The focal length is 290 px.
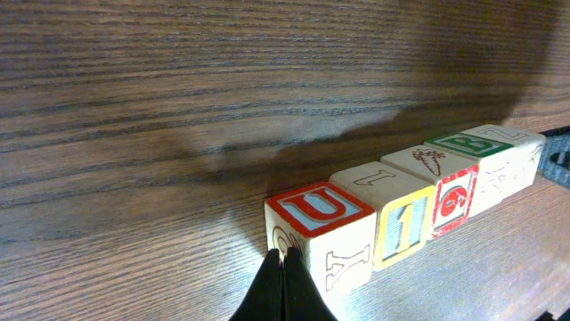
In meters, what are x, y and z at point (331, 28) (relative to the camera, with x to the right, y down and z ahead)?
(0.017, -0.048, 0.104)

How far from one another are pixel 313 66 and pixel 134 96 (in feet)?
0.199

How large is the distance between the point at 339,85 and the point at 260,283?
78 millimetres

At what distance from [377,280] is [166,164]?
0.454ft

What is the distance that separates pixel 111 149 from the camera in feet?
0.266

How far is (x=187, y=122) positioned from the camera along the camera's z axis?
3.52 inches

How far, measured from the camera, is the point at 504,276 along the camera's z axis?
279mm

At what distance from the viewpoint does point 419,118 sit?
143 millimetres

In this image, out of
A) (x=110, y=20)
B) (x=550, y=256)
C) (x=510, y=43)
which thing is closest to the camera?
(x=110, y=20)

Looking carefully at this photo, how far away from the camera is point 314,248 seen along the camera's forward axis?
8.9cm

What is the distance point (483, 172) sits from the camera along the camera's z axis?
12.8 cm

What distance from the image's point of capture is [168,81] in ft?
0.273

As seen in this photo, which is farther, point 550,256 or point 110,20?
point 550,256

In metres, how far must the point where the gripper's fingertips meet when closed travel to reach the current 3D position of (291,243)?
0.007

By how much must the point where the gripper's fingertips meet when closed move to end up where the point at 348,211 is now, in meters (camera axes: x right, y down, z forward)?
(0.023, -0.016, 0.004)

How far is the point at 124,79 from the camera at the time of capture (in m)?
0.078

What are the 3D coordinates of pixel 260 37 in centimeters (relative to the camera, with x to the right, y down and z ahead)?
(-0.8, -3.9, 9.2)

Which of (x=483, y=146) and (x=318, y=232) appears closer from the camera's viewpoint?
(x=318, y=232)

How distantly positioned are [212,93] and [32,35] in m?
0.044

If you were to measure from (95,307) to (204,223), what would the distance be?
0.042 metres

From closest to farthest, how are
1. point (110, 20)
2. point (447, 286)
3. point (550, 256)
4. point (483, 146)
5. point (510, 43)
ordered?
point (110, 20) < point (483, 146) < point (510, 43) < point (447, 286) < point (550, 256)

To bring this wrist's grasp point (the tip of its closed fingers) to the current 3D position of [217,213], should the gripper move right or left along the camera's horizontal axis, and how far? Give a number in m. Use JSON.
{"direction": "left", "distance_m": 0.023}

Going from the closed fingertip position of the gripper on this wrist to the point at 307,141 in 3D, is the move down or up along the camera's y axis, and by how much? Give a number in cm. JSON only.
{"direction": "up", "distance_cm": 4.2}

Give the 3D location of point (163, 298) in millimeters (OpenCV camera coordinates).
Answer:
(-44, 49, 103)

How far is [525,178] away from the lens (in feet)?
0.505

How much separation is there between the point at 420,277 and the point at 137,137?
0.194 metres

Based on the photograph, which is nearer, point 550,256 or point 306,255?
point 306,255
